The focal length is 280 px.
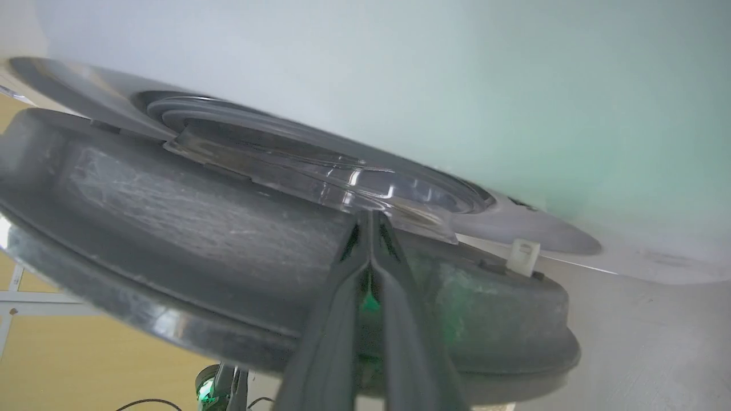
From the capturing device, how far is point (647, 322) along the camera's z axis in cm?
43.4

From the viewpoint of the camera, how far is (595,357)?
46.7 cm

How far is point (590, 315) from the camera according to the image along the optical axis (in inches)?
19.17

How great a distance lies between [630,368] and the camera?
1.424ft

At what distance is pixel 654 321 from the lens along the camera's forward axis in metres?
0.43

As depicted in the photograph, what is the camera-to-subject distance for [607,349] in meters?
0.46

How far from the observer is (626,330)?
449 millimetres
